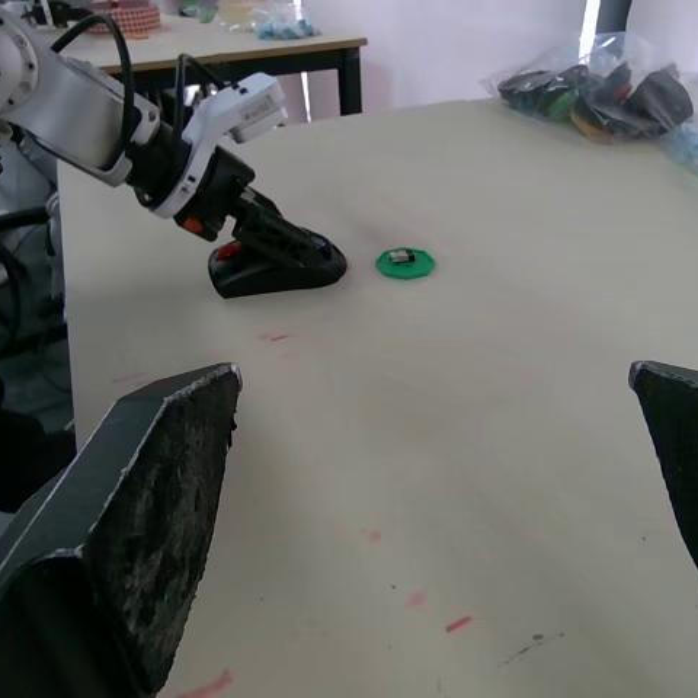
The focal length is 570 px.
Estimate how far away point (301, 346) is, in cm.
38.0
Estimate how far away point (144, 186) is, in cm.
37.5
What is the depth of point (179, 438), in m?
0.074
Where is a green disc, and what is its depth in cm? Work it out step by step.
Location: (396, 262)
Endpoints: (375, 263), (434, 263)
Span in the image = 434 - 375 = 59 px
Actual span: about 4.8 cm
Depth = focal length * actual span / span in the image = 570 * 4.8 / 59 = 46.4 cm
